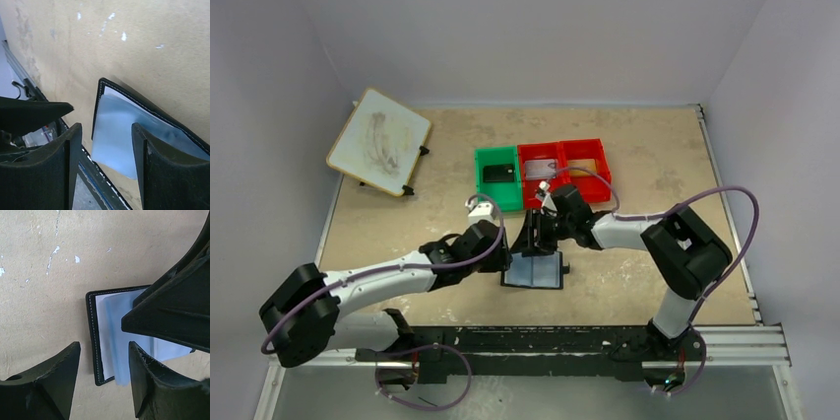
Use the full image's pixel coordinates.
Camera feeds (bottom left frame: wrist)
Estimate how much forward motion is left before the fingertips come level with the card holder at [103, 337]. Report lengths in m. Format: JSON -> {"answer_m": 0.028}
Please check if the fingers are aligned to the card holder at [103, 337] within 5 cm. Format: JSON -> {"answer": true}
